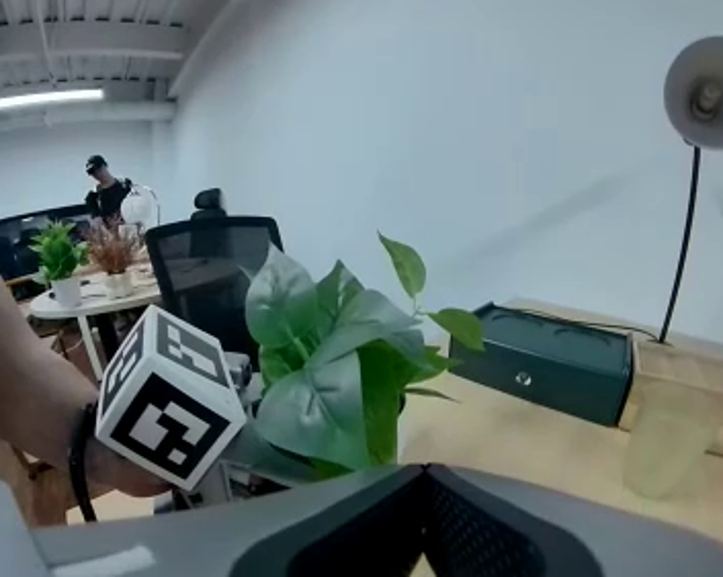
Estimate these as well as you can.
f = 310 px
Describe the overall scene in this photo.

This is an indoor room with pale walls, where a leafy green plant stands in front of a wooden desk holding a dark box, a lamp and a pale translucent cup. On the left, an arm with a dark wristband is next to a cube covered in black and white square markers. In the background there is a mesh office chair, a table with potted plants, and a person in dark clothes and a cap.

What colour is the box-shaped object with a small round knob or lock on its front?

Dark green

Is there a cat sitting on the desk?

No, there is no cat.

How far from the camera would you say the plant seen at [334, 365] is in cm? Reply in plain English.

In this image, the depth of the plant seen at [334, 365] is roughly 15 centimetres.

